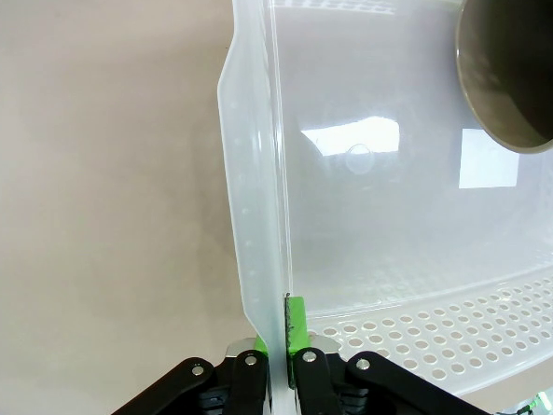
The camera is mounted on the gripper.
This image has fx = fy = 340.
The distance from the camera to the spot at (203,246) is 191 millimetres.
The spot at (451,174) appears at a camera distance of 203 millimetres.
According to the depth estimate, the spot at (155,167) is 174 millimetres from the camera.
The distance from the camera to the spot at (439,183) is 203 millimetres.
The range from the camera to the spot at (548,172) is 213 millimetres.
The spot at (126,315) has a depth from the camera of 196 millimetres.
